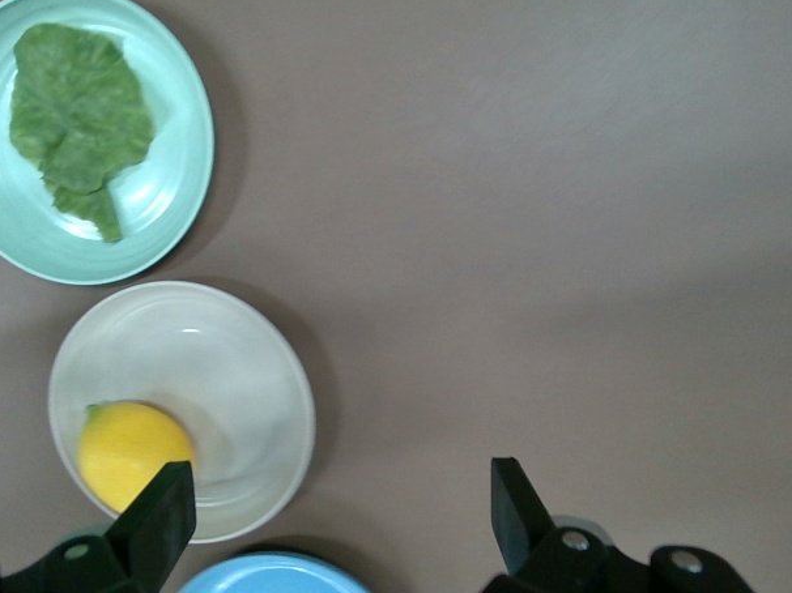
- How far ahead of your fingertips is the lettuce located at (x=81, y=122), counting only the way the gripper faces (centimeters)?
- ~20.9 centimetres
- What planar nudge makes the fingers point straight at the lettuce located at (x=81, y=122) (centimeters)?
- left: 19.5 centimetres, up: 14.9 centimetres
- What about the lemon located at (x=128, y=436), within 41 centimetres of the jaw tips?
- yep
